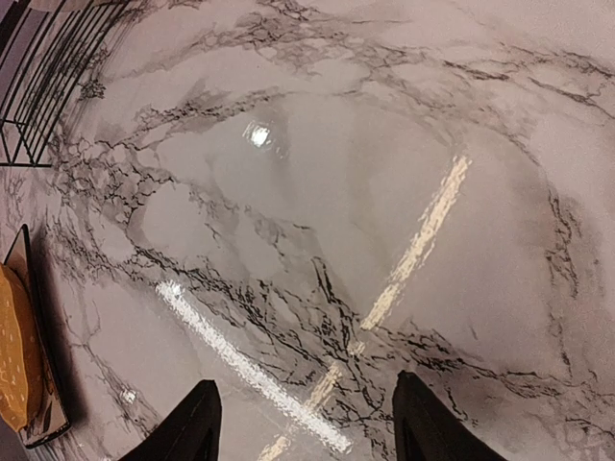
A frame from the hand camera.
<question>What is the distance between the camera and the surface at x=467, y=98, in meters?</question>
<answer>Roughly 0.123m from the viewpoint.</answer>
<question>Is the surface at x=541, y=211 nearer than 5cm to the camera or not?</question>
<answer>no</answer>
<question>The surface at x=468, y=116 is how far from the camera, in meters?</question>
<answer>I'd say 0.122m.</answer>
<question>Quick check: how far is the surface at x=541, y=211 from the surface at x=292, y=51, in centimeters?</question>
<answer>Looks like 14.6cm.</answer>
